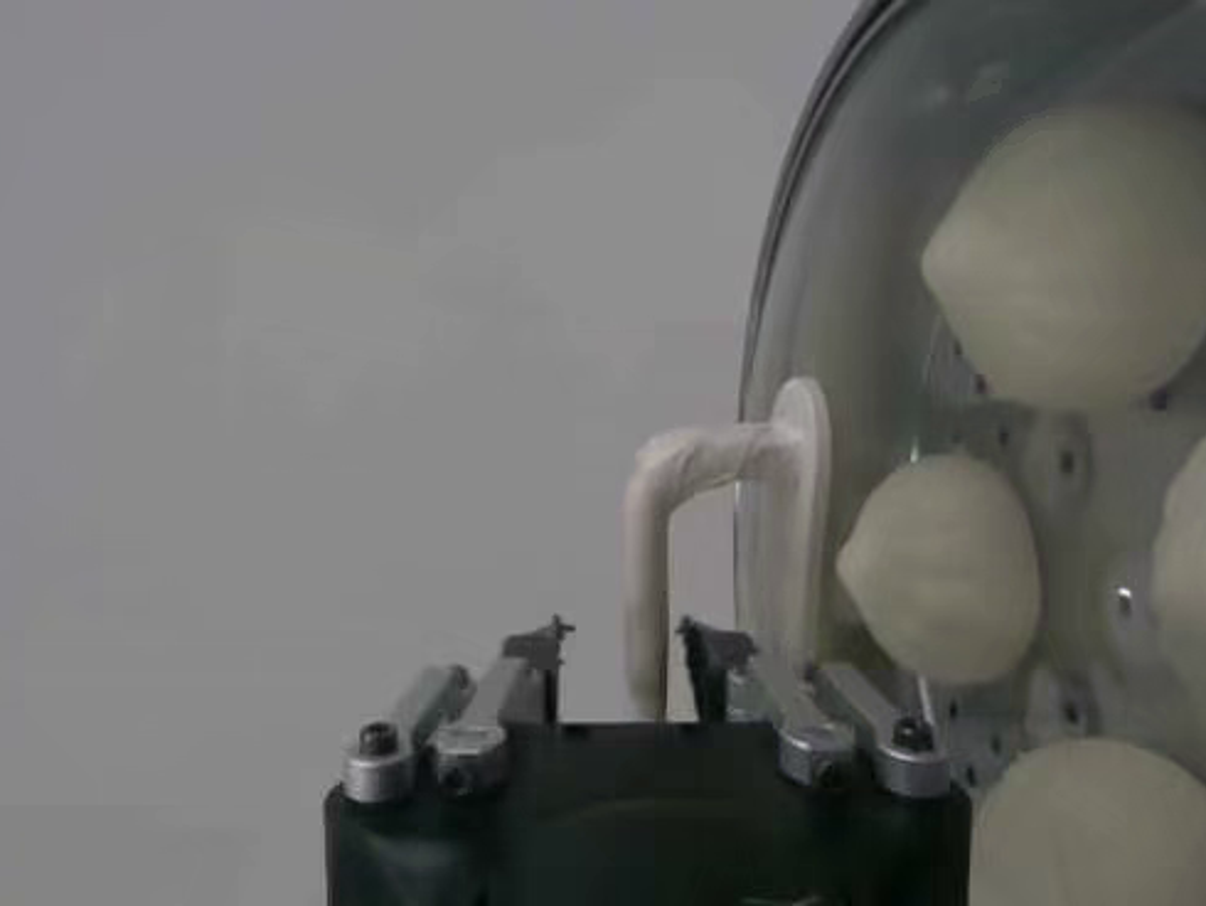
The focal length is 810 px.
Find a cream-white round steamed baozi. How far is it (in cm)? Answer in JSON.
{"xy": [938, 574], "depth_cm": 24.9}
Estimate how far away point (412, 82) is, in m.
0.464
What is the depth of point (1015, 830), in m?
0.195
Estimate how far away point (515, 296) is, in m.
0.477
